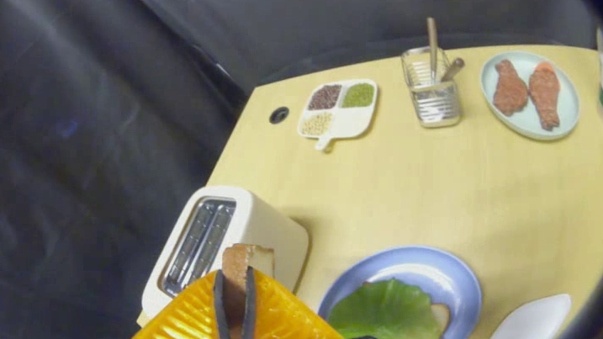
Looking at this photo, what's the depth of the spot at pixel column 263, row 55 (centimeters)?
73.1 cm

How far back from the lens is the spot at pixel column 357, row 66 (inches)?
24.4 in

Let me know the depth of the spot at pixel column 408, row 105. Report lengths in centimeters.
47.0 cm

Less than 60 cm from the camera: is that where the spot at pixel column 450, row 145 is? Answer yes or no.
yes

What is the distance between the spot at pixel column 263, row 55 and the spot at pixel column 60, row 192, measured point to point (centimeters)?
70.2 cm

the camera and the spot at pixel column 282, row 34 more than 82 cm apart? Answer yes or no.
no

